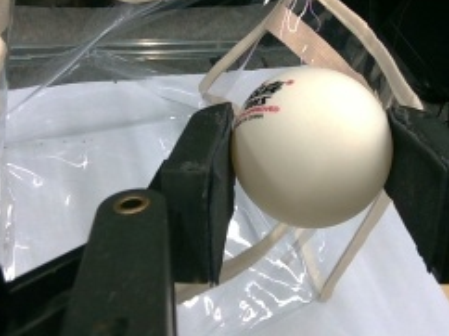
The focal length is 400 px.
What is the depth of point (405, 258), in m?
0.396
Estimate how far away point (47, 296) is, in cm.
6.3
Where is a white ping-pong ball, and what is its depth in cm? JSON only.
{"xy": [312, 142], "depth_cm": 8.6}
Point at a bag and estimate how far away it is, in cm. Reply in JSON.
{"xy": [52, 127], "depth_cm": 36.2}
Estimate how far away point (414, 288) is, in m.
0.380
